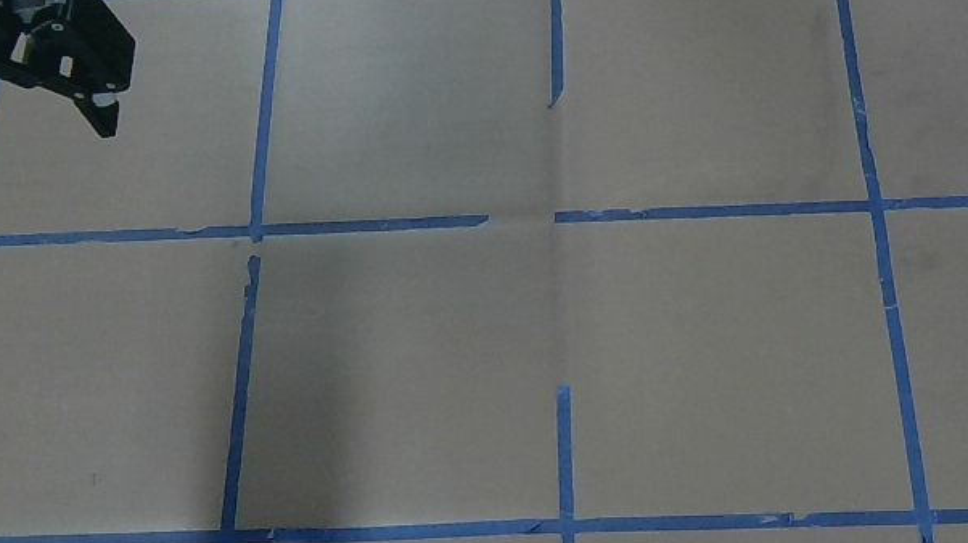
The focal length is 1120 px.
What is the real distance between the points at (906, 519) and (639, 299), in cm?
24.4
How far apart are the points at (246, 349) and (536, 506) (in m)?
0.252
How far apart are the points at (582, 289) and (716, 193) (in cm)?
13.3
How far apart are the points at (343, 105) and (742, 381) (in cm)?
39.7
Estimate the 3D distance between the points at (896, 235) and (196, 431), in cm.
54.9
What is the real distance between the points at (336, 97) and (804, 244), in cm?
40.1
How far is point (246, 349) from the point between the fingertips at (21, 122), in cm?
31.0
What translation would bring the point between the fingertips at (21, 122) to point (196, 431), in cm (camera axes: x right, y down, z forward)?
1.7, 20.4, 24.5
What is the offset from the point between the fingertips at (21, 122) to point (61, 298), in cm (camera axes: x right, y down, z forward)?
-10.2, 10.8, 29.1
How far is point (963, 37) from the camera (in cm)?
93.4
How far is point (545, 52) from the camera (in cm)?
94.9
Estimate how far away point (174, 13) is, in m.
0.989
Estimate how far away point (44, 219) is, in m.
0.907
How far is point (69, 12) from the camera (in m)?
0.491
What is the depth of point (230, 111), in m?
0.943
